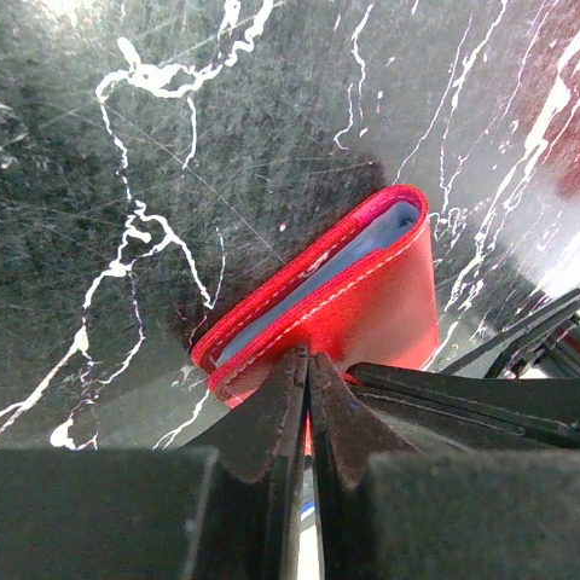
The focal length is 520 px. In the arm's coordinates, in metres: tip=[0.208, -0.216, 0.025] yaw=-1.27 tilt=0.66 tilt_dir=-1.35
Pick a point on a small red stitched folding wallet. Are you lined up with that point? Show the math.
Small red stitched folding wallet: pixel (346, 305)
Spot straight below the gripper: (275, 323)
Error right in the image ≈ 0.013 m
Error up in the image ≈ 0.015 m
Image right, in the arm's axes = (cos(yaw), sin(yaw)) = (cos(-1.27), sin(-1.27)) = (0.296, -0.955)
Image up, in the arm's axes = (-sin(yaw), cos(yaw)) = (0.955, 0.296)
Move = error right × image right + error up × image up = 0.013 × (0.296, -0.955) + 0.015 × (0.955, 0.296) = (0.018, -0.008) m
New position = tip + move = (0.208, -0.216) + (0.018, -0.008) = (0.226, -0.224) m
Distance to move = √(0.018² + (-0.008)²) = 0.01970 m
Lined up (within 0.02 m)? 0.01970 < 0.02, so yes
